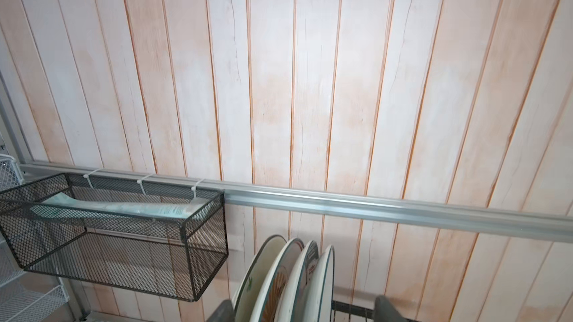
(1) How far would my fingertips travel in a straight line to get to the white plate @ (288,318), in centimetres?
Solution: 10.0 centimeters.
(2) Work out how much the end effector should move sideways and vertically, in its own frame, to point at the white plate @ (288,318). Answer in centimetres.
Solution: Left: 1.0 centimeters, down: 8.4 centimeters.
